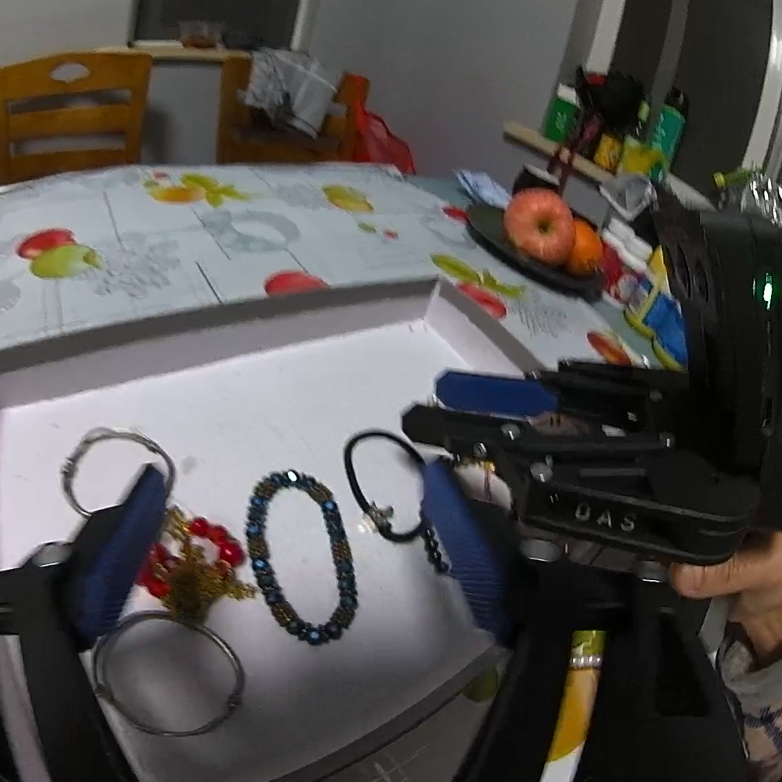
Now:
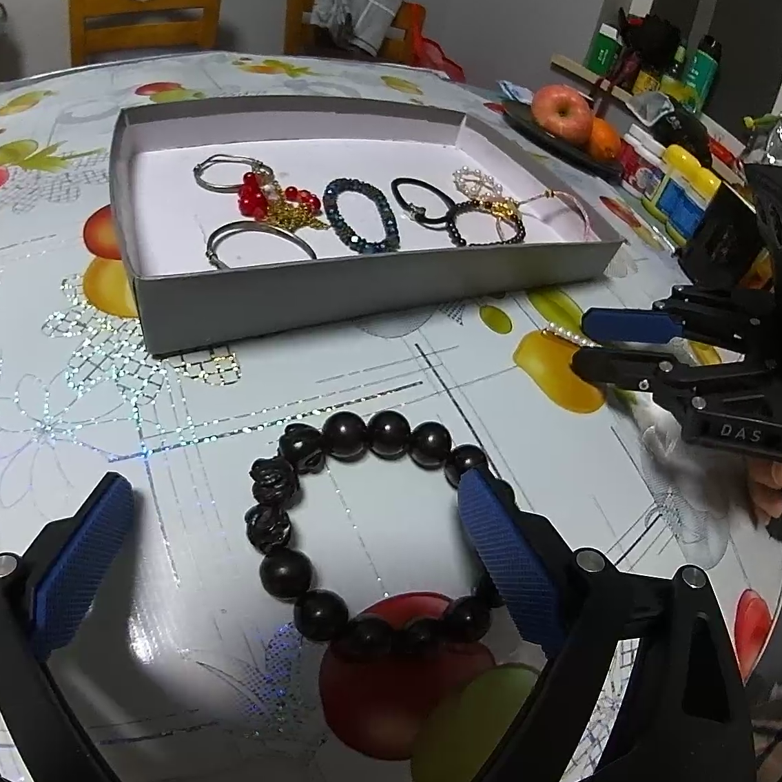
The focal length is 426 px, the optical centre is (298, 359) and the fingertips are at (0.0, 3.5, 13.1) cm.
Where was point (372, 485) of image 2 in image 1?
out of view
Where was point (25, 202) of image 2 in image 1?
out of view
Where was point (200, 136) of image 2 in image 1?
[76, 382]
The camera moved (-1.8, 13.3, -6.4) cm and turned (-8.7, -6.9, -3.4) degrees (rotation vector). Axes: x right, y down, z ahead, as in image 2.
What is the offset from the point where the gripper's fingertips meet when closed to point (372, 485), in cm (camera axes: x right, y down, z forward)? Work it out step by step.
Match in image 1: out of view, so can't triangulate
Depth by eye ≈ 13.3 cm
Right of the camera ≈ 2.4 cm
Down from the camera ≈ 4.1 cm
Offset = (right, down, depth) − fingertips = (2.4, 4.1, 13.3) − (0.0, 3.5, 13.1) = (2.4, 0.6, 0.2) cm
Between the fingers? maybe
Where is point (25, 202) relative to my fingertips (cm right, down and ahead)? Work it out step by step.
Match in image 1: out of view, so can't triangulate
Depth by eye ≈ 21.2 cm
Right of the camera ≈ -16.9 cm
Down from the camera ≈ -9.8 cm
Offset = (right, down, depth) − fingertips = (-16.9, -9.8, 21.2) − (0.0, 3.5, 13.1) = (-16.9, -13.3, 8.1) cm
Between the fingers? no
